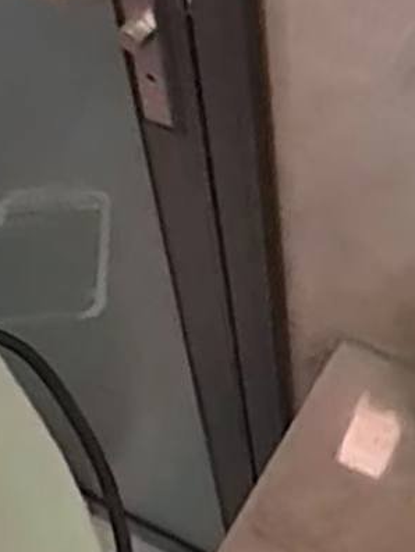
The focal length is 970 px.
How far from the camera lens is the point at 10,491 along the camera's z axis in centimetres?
28.1

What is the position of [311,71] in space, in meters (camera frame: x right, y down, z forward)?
(0.048, -0.094, 0.440)

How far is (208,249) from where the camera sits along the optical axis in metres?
0.71

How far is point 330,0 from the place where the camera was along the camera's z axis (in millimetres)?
385

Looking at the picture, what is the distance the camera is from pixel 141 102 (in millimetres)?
623

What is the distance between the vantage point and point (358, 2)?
0.37 metres

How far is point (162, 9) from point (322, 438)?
0.26 m

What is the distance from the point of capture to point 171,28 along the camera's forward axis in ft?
1.85

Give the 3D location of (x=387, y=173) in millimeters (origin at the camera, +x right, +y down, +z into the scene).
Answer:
(85, -49, 452)

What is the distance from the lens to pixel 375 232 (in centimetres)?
50.0

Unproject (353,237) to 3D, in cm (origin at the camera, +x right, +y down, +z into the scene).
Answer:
(7.9, -2.1, 52.2)

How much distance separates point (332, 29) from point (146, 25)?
18.5 cm

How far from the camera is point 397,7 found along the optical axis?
36.4 cm

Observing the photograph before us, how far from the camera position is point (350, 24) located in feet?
1.27
